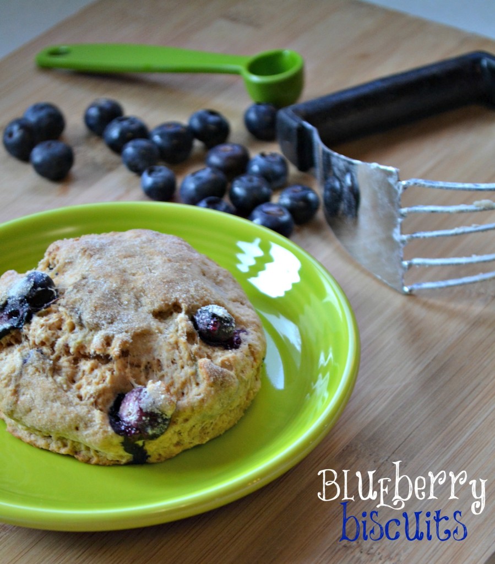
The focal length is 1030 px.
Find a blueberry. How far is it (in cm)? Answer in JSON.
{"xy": [137, 416], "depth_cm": 26.5}
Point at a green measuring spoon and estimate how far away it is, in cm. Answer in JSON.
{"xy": [130, 57], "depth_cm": 42.1}
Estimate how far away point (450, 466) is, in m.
0.282
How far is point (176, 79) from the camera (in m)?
0.428
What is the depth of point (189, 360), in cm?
27.5
